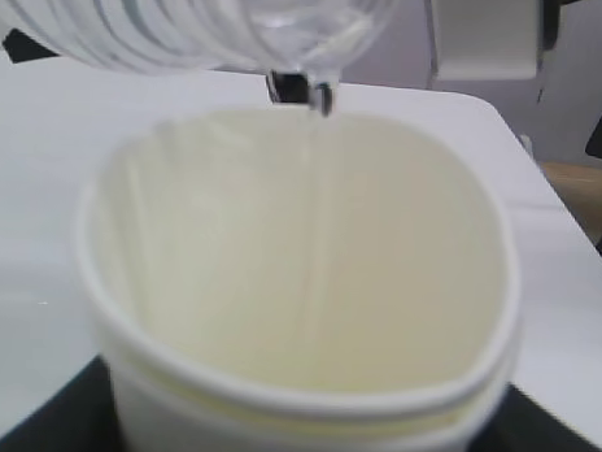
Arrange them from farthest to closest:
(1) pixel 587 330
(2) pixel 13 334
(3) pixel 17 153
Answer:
(3) pixel 17 153 > (1) pixel 587 330 > (2) pixel 13 334

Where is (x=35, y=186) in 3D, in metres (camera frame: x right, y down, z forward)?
(-0.148, -0.022, 0.351)

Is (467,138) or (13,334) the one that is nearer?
(13,334)

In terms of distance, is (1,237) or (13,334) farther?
(1,237)

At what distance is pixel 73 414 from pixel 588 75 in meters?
1.854

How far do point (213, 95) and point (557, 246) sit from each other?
0.869 feet

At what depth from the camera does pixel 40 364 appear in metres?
0.248

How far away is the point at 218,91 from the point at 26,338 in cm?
28.1

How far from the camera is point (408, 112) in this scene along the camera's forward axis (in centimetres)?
50.8

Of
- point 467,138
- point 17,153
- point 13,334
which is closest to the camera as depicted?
point 13,334

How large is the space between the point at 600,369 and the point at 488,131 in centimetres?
24.6

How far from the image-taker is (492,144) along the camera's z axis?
47.1 cm

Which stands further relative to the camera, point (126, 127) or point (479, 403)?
point (126, 127)

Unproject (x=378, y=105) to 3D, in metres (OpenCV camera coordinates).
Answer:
(0.061, -0.096, 0.510)

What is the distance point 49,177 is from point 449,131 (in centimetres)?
28.6

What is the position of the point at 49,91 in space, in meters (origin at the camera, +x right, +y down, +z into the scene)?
(-0.181, -0.097, 0.455)

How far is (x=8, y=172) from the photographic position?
0.361 meters

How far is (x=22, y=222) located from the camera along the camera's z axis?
0.322 meters

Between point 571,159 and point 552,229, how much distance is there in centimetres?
160.3

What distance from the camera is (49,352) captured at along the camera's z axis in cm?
25.3

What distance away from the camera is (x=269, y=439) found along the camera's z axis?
0.241 feet

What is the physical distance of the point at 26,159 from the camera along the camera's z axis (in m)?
0.375

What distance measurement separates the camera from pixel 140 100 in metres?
0.462
